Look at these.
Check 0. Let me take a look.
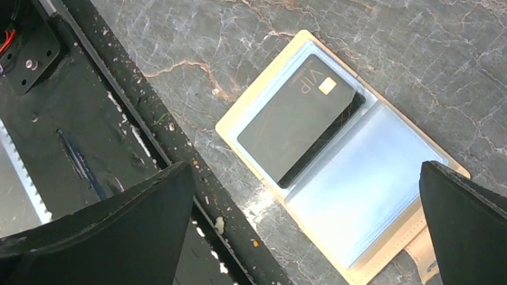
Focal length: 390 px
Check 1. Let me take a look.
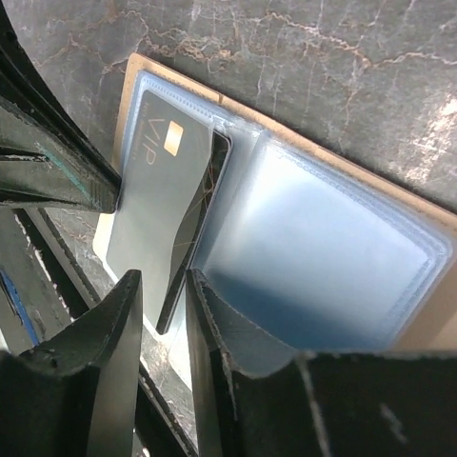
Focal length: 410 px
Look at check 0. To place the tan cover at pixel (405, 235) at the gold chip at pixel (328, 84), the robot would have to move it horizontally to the left in the image.
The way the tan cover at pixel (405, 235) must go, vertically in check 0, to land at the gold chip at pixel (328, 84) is up.
